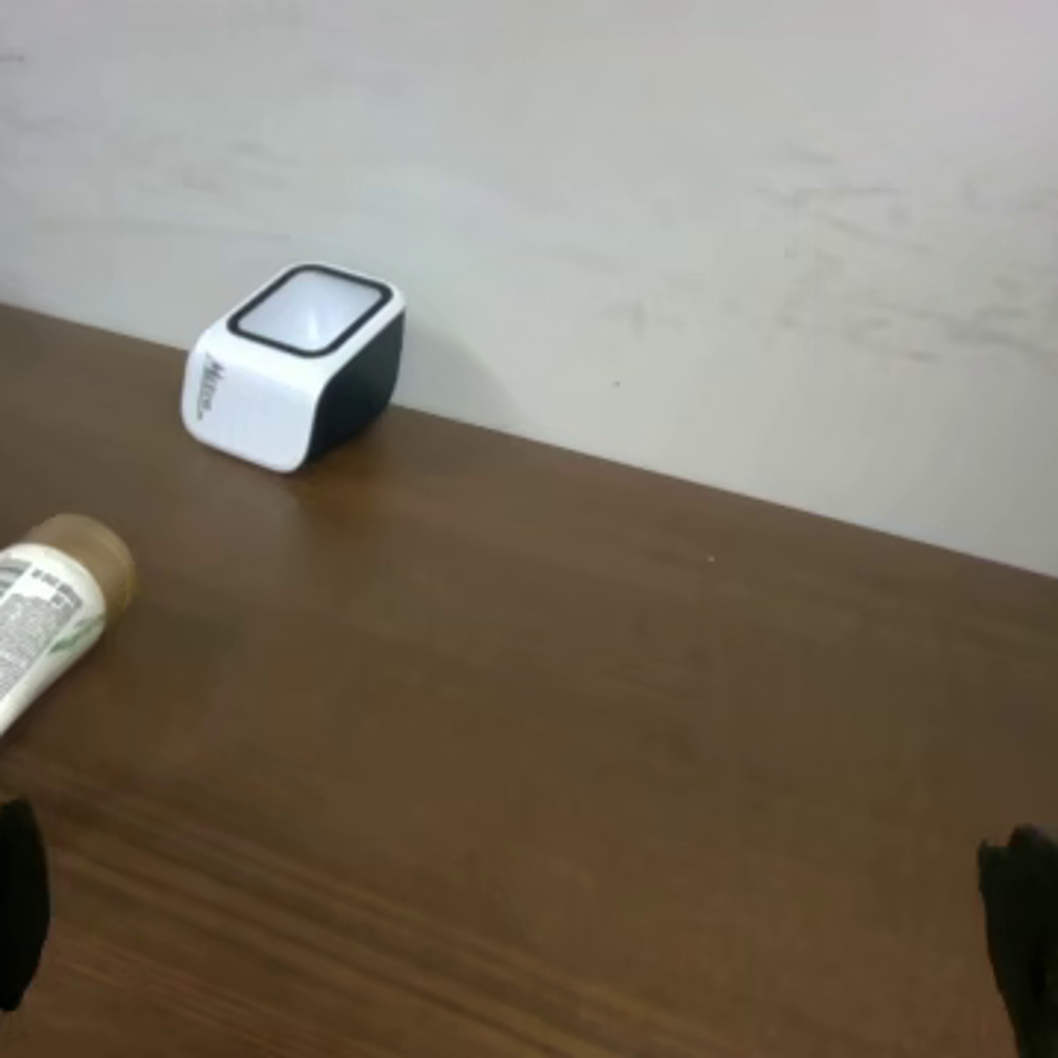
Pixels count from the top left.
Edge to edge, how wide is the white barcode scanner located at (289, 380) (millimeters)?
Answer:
I'd estimate 124 millimeters.
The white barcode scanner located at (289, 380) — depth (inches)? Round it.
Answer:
The white barcode scanner located at (289, 380) sits about 21 inches away.
